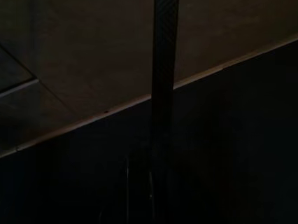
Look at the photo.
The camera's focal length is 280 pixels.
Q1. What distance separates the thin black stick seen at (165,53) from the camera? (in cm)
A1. About 7.6 centimetres

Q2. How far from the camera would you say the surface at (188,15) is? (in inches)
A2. About 16.8 inches

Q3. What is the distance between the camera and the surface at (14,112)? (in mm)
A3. About 480 millimetres

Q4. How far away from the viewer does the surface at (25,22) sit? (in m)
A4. About 0.303 metres

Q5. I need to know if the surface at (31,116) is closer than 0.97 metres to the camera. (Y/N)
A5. Y

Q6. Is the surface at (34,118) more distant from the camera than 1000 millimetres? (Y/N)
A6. N

